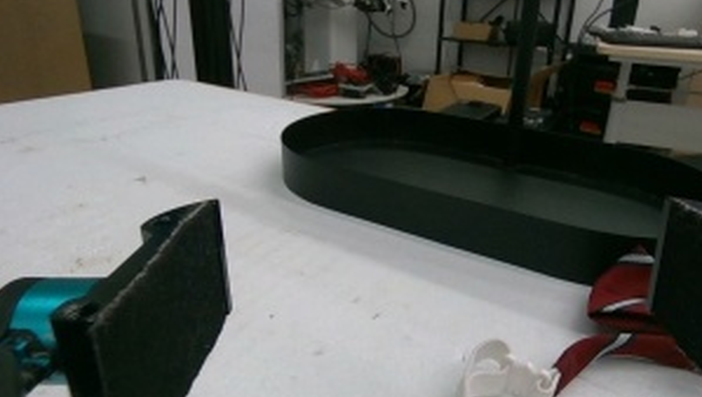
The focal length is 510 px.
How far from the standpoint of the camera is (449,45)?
10.726 feet

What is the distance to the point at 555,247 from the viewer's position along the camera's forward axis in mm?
242

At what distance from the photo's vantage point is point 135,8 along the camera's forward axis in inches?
80.49

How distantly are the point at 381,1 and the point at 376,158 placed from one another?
2.751 metres

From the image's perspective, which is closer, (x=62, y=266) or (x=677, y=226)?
(x=677, y=226)

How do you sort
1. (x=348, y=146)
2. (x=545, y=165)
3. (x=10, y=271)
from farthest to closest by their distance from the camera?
(x=348, y=146), (x=545, y=165), (x=10, y=271)

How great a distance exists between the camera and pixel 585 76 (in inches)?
94.66

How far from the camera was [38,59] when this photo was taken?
1778mm

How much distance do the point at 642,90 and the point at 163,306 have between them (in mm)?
2369

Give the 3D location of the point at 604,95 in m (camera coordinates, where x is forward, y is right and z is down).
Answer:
(2.378, 1.221, -0.497)

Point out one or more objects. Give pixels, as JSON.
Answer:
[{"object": "bow", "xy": [639, 313]}]

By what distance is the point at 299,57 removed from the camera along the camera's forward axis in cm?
315.3

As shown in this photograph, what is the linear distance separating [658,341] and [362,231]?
0.520ft

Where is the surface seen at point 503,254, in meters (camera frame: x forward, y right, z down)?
(0.260, 0.080, 0.029)

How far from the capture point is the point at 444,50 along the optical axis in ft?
10.816

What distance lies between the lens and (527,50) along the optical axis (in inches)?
13.70

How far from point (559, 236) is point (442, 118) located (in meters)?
0.202

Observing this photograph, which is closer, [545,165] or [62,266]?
[62,266]
